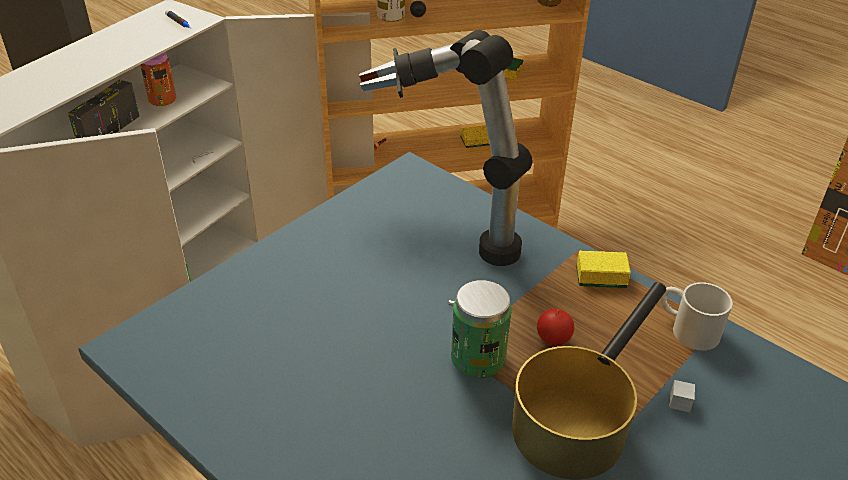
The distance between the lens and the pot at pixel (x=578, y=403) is 1.28 m.
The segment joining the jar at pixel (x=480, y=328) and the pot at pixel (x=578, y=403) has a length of 0.20 m.
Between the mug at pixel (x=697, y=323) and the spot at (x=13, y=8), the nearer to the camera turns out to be the mug at pixel (x=697, y=323).
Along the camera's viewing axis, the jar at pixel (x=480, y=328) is 1.25 m out.
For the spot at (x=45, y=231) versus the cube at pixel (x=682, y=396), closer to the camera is the cube at pixel (x=682, y=396).
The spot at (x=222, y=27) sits 2.11 m from the camera.
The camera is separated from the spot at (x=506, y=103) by 1.36 m.
